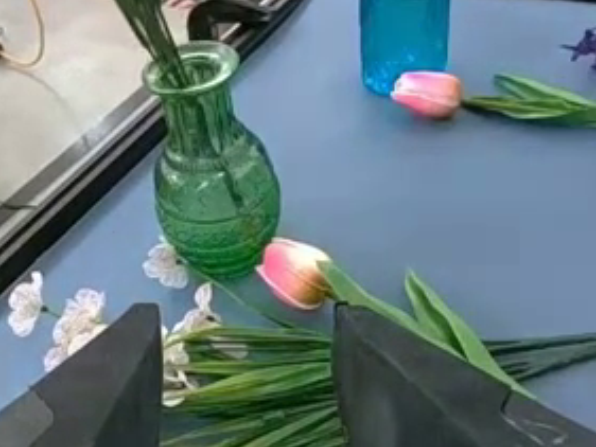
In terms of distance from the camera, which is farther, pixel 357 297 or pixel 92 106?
pixel 92 106

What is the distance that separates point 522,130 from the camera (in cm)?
49.2

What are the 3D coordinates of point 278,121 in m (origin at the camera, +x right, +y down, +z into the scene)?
(-0.017, -0.077, 0.526)

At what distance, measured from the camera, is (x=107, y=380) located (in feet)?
0.246

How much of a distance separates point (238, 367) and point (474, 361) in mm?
110

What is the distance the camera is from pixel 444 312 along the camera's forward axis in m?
0.361

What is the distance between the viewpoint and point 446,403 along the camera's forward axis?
7.5 centimetres

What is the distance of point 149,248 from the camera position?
43.4 cm

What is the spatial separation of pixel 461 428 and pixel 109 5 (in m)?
2.874

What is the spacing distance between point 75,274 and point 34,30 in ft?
8.186

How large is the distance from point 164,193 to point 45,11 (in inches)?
105.86

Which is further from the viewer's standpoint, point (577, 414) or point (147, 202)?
point (147, 202)

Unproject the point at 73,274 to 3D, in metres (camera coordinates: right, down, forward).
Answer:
(-0.145, 0.033, 0.426)

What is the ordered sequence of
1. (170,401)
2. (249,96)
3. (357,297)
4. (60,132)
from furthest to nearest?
(60,132) → (249,96) → (357,297) → (170,401)

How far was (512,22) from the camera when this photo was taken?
0.594m

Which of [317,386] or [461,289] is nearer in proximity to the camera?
[317,386]

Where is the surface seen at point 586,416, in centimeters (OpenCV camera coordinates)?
(12.9, 8.8, 33.7)

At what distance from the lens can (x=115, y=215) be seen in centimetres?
46.3

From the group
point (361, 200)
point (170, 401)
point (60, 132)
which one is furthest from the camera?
point (60, 132)

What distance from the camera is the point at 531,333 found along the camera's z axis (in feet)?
1.221

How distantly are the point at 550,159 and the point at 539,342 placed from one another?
150 millimetres

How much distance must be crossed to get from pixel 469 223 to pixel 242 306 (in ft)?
0.478

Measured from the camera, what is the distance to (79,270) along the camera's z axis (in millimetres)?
429
